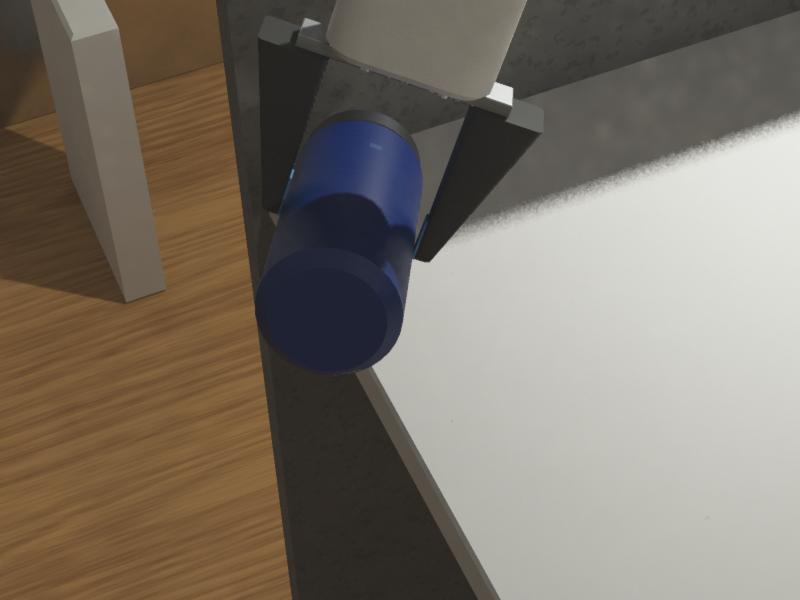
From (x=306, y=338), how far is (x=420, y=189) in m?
0.121

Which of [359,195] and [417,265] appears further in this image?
[417,265]

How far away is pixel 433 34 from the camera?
0.694m

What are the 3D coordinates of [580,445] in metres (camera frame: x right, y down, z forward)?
(0.088, 0.071, 0.845)

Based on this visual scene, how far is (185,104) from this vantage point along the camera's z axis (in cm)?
194.8

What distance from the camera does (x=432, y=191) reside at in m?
0.960

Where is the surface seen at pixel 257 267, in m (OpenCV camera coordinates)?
(-0.084, -0.019, 1.021)

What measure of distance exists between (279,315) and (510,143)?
0.122 m

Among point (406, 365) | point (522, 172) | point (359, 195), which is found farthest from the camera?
point (522, 172)

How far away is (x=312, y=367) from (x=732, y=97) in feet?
1.290

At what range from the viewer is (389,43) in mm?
697

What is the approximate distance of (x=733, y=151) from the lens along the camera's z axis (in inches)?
38.43

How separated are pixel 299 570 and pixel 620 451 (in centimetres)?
48.1

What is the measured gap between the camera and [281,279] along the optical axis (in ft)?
2.304

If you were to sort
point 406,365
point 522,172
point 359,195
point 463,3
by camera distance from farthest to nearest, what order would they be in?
point 522,172
point 406,365
point 359,195
point 463,3

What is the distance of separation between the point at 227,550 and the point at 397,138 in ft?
2.719

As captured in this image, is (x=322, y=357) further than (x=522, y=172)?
No

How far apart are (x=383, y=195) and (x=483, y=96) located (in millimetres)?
68

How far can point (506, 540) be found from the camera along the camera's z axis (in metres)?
0.810

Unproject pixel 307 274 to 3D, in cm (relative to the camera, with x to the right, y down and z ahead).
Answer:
(-3.7, -1.0, 69.9)

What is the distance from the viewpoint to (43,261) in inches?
70.66

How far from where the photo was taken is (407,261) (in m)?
0.738
